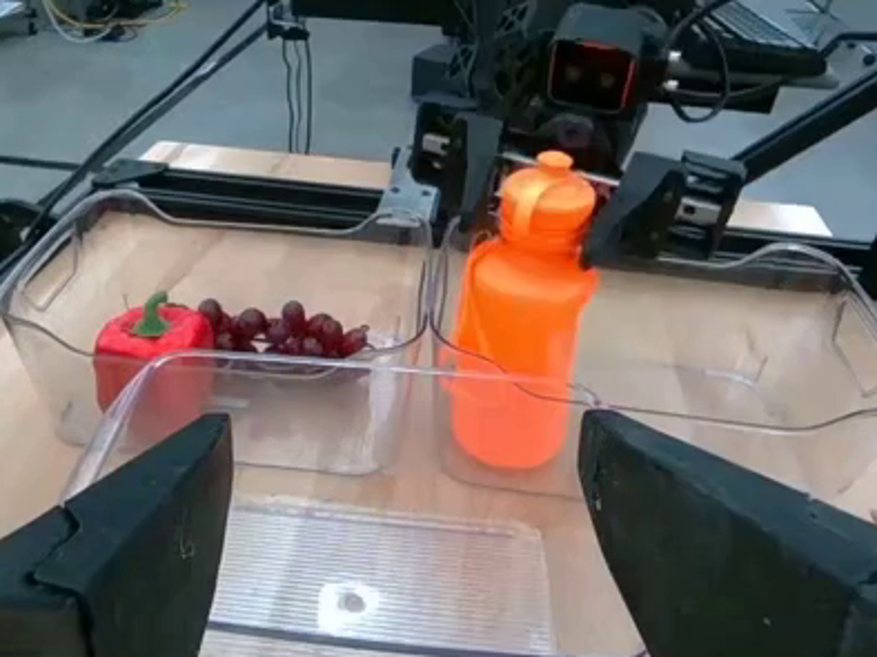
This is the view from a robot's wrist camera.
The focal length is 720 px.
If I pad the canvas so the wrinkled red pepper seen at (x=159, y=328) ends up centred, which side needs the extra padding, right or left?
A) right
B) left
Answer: B)
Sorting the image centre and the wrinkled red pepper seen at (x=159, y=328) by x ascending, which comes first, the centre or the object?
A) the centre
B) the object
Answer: B)
